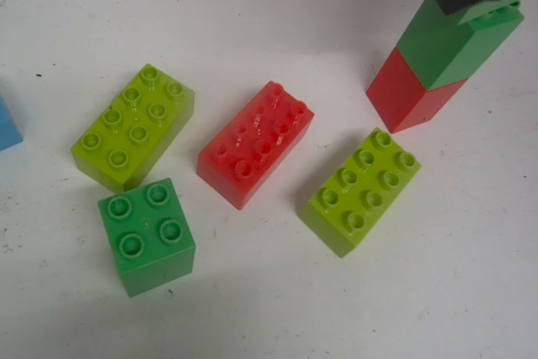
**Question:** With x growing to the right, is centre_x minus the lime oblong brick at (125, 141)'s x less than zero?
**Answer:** no

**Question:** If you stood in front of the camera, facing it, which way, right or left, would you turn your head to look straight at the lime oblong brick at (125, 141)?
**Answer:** right

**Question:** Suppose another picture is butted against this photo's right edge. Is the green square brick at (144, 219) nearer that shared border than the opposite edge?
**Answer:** no

